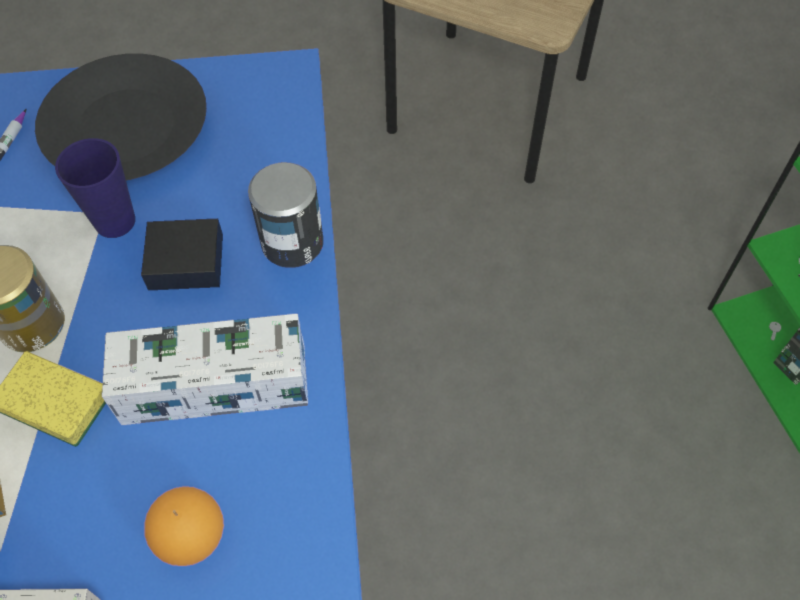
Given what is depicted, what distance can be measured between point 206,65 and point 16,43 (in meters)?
1.582

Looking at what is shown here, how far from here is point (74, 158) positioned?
3.401 feet

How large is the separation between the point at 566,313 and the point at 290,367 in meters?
1.263

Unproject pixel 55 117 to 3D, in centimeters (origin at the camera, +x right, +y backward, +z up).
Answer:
(-44.1, -117.5, 23.4)

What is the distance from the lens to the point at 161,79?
1.211m

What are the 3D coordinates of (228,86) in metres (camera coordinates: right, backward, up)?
(-0.228, -1.219, 0.284)

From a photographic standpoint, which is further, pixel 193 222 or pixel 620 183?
pixel 620 183

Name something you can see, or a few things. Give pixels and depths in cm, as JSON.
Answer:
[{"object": "can", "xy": [286, 214], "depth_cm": 97.9}, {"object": "cup", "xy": [103, 196], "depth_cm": 101.7}]

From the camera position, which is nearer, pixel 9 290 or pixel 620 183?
pixel 9 290

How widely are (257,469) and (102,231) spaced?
0.354 metres

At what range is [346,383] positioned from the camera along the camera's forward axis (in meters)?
2.002

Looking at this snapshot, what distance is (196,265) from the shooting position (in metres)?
1.033

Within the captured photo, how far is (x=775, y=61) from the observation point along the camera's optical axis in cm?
248.3

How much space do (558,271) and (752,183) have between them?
0.563 metres

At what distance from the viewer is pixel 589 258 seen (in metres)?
2.162

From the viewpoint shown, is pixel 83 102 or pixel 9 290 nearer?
pixel 9 290

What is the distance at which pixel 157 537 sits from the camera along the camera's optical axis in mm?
849

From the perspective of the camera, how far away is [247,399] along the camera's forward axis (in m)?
0.951
